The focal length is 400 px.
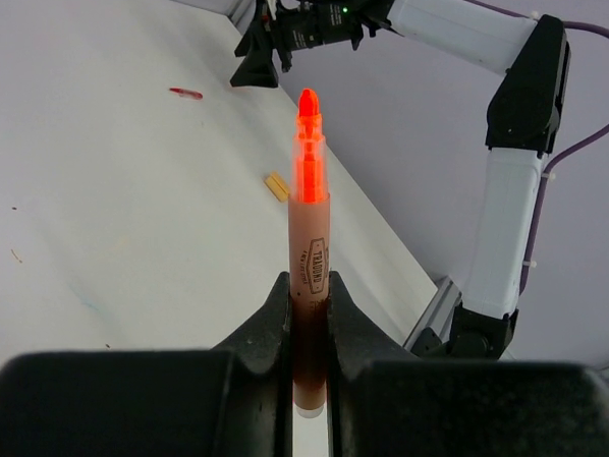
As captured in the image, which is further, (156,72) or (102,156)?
(156,72)

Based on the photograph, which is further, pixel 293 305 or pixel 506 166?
pixel 506 166

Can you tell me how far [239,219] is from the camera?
19.60 inches

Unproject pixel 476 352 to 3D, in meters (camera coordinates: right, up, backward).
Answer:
(0.203, -0.147, -0.464)

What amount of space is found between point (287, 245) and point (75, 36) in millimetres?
372

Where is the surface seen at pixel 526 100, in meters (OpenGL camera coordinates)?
(0.231, 0.134, -0.407)

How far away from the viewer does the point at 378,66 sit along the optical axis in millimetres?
768

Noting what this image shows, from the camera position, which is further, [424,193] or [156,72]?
[424,193]

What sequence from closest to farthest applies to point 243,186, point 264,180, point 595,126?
point 243,186
point 264,180
point 595,126

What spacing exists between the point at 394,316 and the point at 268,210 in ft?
0.82

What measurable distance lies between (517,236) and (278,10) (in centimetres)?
44.4

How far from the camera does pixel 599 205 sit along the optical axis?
64.4 centimetres

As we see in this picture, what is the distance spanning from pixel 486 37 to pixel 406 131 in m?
0.33

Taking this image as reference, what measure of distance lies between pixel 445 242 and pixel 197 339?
1.885 ft

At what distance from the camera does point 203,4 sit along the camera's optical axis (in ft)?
2.66

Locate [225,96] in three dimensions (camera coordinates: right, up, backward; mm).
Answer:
(-127, 214, -646)

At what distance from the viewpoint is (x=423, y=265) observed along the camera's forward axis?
827 millimetres

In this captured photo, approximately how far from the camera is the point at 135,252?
378mm

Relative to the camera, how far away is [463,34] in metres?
0.46

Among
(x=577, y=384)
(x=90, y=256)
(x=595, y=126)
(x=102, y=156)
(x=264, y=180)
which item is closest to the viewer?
(x=577, y=384)

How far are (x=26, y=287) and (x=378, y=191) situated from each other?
2.151ft

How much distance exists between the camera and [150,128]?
0.49 metres

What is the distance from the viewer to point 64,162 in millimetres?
385
